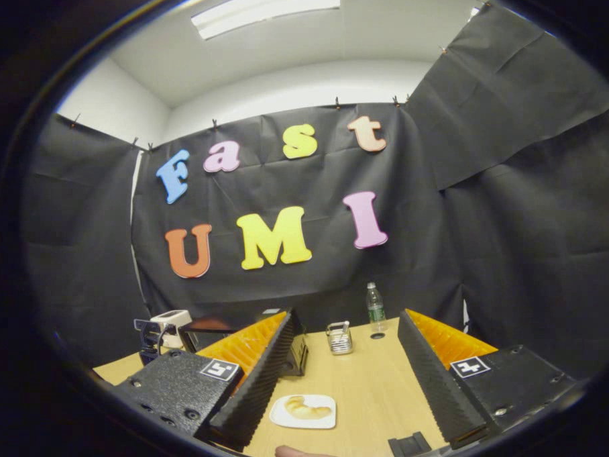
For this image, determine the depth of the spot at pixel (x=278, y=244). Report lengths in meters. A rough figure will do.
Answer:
1.06
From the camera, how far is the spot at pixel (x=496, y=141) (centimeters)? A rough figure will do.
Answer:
53
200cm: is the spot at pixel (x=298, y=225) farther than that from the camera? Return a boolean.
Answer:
False
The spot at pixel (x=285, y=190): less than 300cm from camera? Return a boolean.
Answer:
True
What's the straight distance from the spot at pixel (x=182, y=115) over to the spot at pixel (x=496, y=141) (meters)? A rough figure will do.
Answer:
2.72
